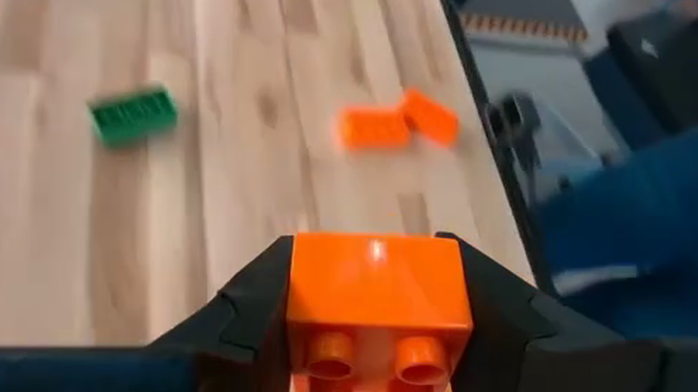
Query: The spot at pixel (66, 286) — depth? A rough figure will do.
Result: 32 centimetres
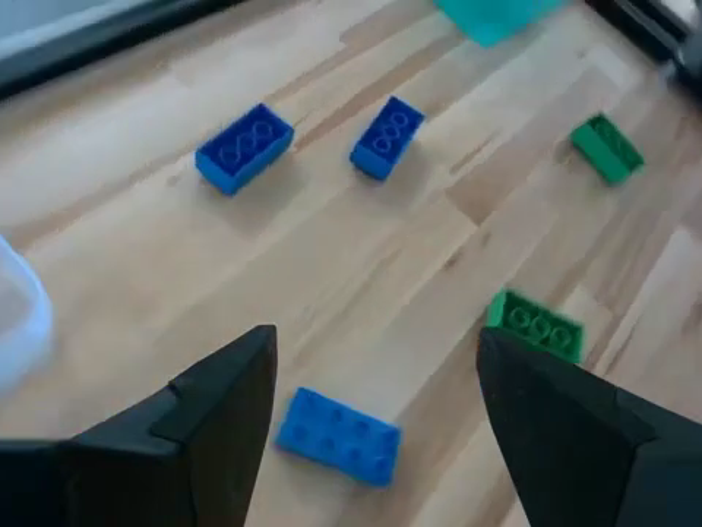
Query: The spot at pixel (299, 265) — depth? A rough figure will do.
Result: 32 centimetres
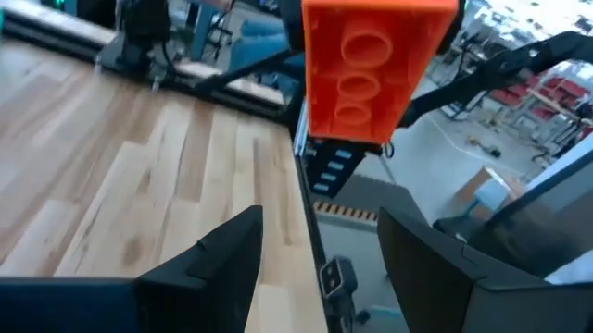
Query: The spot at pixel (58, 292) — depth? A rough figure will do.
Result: 3 centimetres
